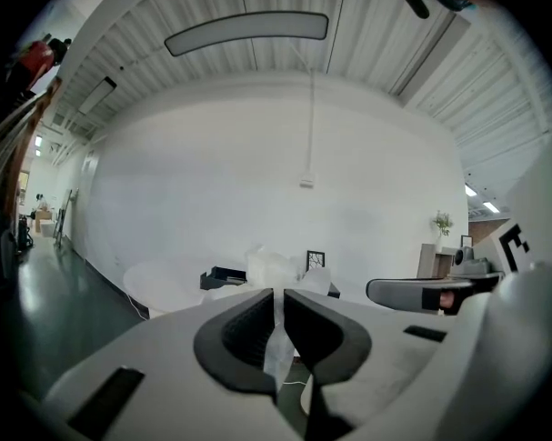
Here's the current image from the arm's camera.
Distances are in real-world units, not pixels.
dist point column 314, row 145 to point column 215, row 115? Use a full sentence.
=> A string stretched from point column 314, row 145 to point column 215, row 115 would measure 0.853 m.
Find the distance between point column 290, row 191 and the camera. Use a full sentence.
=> Along the camera's viewing axis, point column 290, row 191 is 0.856 m out.
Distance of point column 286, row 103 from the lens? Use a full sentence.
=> Along the camera's viewing axis, point column 286, row 103 is 0.926 m out.
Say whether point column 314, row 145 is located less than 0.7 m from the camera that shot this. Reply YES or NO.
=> NO
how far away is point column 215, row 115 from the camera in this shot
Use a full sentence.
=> Point column 215, row 115 is at a depth of 0.942 m.
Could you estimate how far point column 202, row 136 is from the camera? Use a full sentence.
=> The depth at point column 202, row 136 is 0.925 m.
